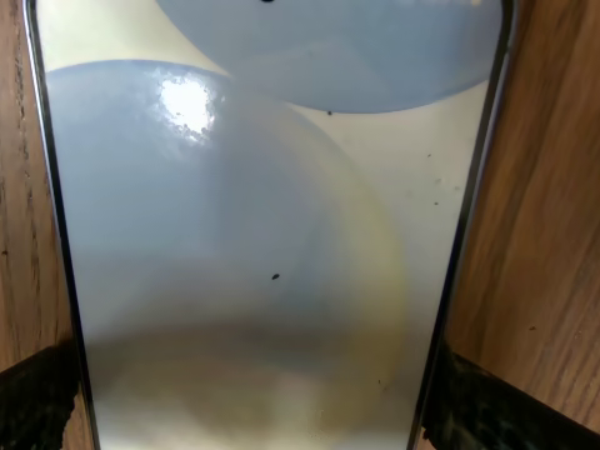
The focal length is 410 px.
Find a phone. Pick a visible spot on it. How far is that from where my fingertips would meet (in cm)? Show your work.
Where the fingertips would meet: pixel (249, 369), depth ≈ 9.5 cm
Phone: pixel (268, 125), depth ≈ 6.7 cm
Forward = object depth - fingertip depth = 6.7 - 9.5 = -2.8 cm
Right of the fingertips ≈ 0.3 cm
Down from the fingertips ≈ -5.0 cm
Total distance = √(forward² + right² + down²) = √((-2.8)² + 0.3² + (-5.0)²) = 5.7 cm
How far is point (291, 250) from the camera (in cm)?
7.5
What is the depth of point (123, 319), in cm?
8.2
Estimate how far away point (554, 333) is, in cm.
9.2
